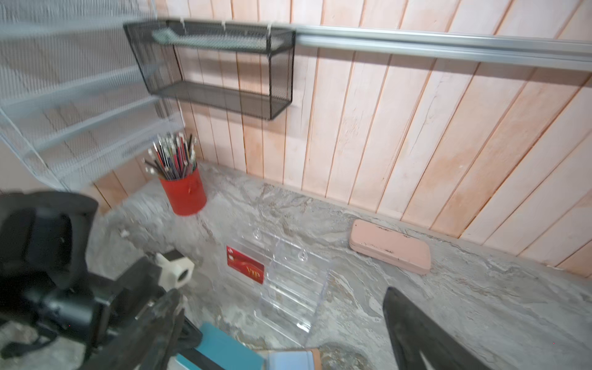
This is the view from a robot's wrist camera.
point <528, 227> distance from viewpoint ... 453 millimeters
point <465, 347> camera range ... 356 millimeters
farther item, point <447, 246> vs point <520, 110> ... point <447, 246>
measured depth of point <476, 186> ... 460 millimeters
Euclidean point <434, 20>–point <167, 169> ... 571 millimeters
